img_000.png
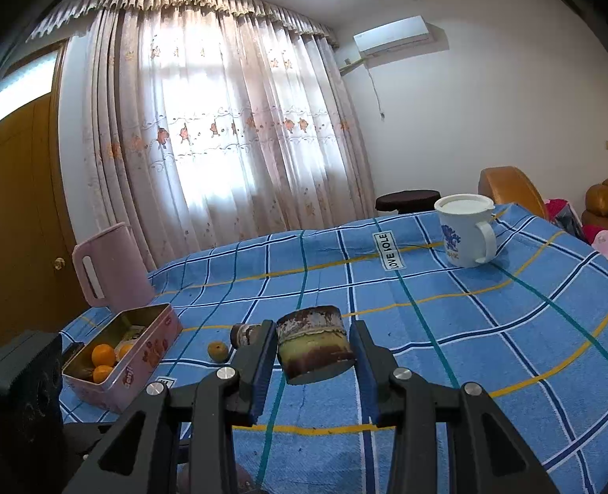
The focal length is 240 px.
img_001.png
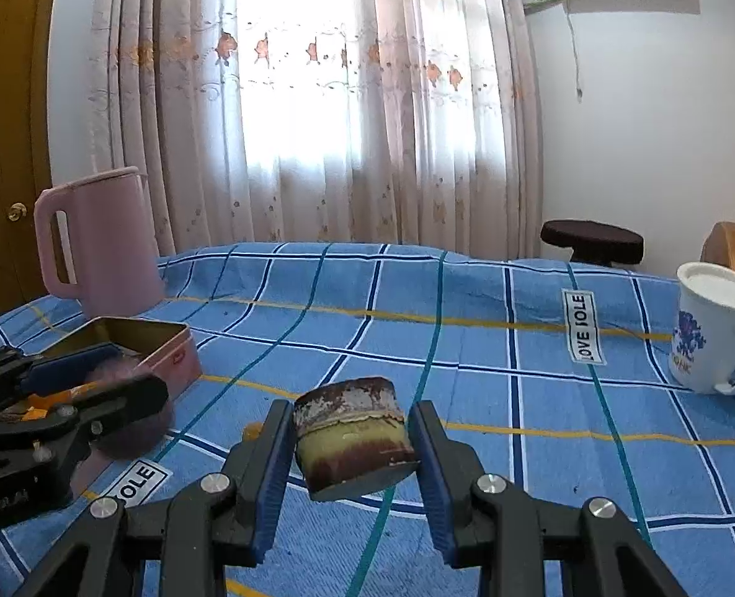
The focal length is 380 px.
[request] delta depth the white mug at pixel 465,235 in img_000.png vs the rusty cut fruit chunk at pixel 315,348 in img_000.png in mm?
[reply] 202
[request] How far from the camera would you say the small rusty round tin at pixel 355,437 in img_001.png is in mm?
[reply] 93
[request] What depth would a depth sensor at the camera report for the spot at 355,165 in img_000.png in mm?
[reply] 2295
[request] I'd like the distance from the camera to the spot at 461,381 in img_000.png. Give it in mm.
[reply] 140
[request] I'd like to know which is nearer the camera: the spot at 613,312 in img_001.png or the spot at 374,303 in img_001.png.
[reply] spot at 613,312 in img_001.png
